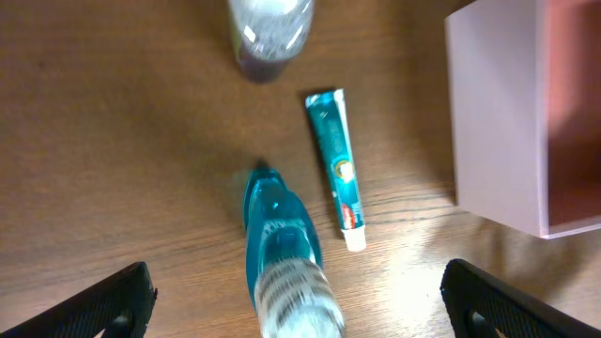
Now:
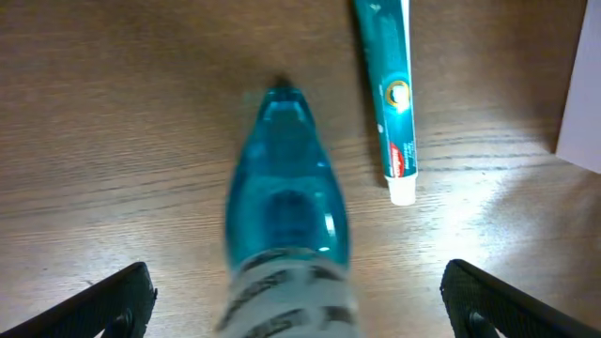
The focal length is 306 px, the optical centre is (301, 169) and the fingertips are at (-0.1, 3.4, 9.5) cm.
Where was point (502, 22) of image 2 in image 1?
[406, 120]
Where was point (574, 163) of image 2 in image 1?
[471, 212]
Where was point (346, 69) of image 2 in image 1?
[307, 154]
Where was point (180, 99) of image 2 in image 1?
[184, 180]
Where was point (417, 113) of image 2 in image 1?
[359, 181]
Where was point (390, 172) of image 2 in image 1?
[344, 226]
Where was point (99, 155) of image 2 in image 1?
[112, 227]
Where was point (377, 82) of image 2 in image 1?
[329, 162]
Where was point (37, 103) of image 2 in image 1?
[65, 188]
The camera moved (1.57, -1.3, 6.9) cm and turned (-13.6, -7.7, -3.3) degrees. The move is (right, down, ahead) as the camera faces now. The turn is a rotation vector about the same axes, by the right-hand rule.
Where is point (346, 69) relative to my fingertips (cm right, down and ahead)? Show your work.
Same point in image 1: (307, 154)
Lens distortion: small, but the shift is too small to rely on once the turn is undone
Estimated depth ≈ 19.7 cm
Right of the camera = (x - centre x) × depth / focal length = (346 - 301) × 19.7 / 306 = 2.9 cm
Down from the camera = (y - centre y) × depth / focal length = (69 - 169) × 19.7 / 306 = -6.4 cm
Offset = (right, down, depth) - fingertips = (2.9, -6.4, 19.7) - (-0.1, 3.4, 9.5) = (3.0, -9.8, 10.2) cm
Between the fingers? no
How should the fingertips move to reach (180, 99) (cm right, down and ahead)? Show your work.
Same point in image 1: (184, 180)
Lens distortion: small
With the camera's turn undone = (184, 180) rotated by (13.6, 7.7, 3.3) degrees = (229, 102)
Parallax in x = 229 - 180 = 49 px
Pixels from centre = 229 - 301 = -72 px
Depth = (focal length × move right - pixels from centre × move ahead) / parallax = (306 × 1.57 - (-72) × 6.9) / 49 = (480.42 - (-496.8)) / 49 = 977.22 / 49 = 19.9 cm
Right of the camera = (x - centre x) × depth / focal length = (180 - 301) × 19.9 / 306 = -7.9 cm
Down from the camera = (y - centre y) × depth / focal length = (99 - 169) × 19.9 / 306 = -4.6 cm
Offset = (right, down, depth) - fingertips = (-7.9, -4.6, 19.9) - (-0.1, 3.4, 9.5) = (-7.8, -8.0, 10.4) cm
Between the fingers? no
